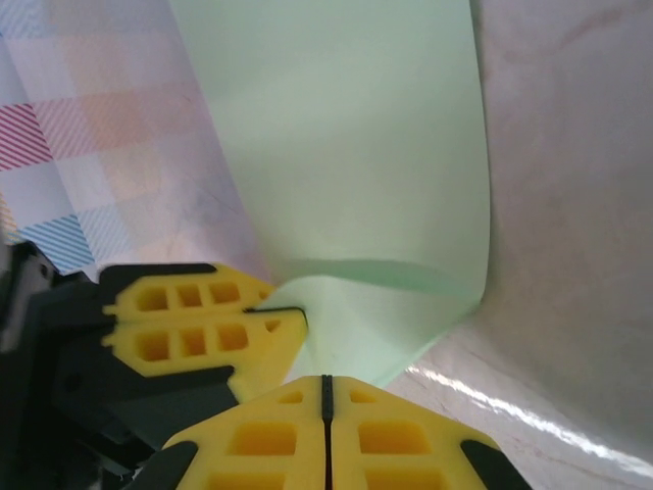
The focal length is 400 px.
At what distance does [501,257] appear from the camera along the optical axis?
8.2 centimetres

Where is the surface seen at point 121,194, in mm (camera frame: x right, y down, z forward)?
(-161, -42, 322)

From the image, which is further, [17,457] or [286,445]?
[17,457]

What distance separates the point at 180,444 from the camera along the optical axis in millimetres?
62

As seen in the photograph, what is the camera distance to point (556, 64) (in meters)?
0.062

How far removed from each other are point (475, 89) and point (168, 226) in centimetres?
21.8

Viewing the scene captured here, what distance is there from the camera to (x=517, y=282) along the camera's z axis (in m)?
0.081

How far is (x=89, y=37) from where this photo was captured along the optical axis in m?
0.240

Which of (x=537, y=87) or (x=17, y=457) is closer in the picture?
(x=537, y=87)

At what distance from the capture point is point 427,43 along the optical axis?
0.254ft

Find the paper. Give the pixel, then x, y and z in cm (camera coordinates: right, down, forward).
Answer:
(357, 132), at (0.9, -2.8, 10.0)

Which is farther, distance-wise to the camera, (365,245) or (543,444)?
(365,245)

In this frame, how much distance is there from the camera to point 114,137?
0.276 meters

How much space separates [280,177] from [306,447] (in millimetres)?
91

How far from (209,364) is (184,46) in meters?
0.119

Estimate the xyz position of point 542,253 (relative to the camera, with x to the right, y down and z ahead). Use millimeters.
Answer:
(41, 1, 75)

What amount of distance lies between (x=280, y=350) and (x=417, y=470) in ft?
0.270

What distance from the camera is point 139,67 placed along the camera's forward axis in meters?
0.197
